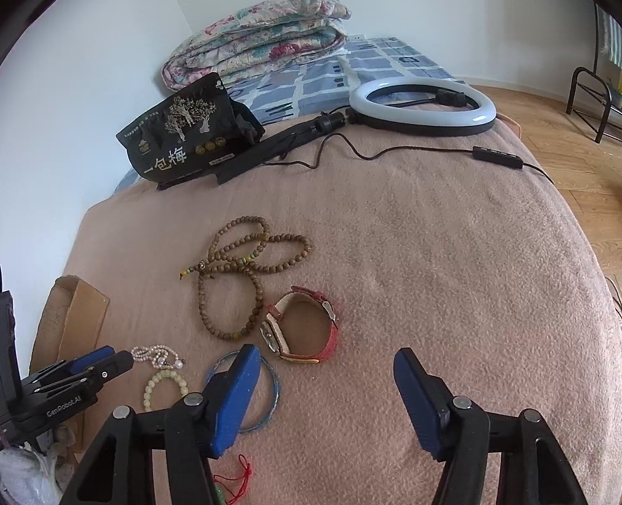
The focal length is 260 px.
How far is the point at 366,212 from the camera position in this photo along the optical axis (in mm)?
258

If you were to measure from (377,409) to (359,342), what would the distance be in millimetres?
52

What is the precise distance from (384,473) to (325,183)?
291 millimetres

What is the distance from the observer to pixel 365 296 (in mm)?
204

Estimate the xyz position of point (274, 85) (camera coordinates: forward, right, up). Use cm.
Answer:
(69.4, -12.0, 52.8)

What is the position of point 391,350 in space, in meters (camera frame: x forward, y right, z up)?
(0.173, 0.058, -0.070)

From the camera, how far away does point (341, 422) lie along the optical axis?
0.152 m

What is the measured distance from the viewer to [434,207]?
0.237m

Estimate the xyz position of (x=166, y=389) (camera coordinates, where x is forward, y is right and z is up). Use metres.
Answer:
(0.201, -0.145, -0.129)

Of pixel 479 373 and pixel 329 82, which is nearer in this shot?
pixel 479 373

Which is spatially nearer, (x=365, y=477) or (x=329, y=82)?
(x=365, y=477)

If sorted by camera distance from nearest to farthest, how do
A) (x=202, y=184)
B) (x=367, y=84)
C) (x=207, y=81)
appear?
(x=207, y=81) → (x=202, y=184) → (x=367, y=84)

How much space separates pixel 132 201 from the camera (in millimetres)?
470

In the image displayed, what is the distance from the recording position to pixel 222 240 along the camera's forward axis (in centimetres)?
29.6

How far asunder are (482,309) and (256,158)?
0.337 meters

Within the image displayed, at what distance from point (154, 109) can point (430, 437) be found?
473 mm

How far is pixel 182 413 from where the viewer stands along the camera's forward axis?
6.2cm

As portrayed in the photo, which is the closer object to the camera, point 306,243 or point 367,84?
point 306,243

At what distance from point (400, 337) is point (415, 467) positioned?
98 millimetres

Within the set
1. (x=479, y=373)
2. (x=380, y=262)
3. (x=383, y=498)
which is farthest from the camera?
(x=380, y=262)

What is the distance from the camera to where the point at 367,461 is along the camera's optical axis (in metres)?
0.130

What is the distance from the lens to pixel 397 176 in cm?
27.8

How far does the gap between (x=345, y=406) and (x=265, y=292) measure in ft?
0.403
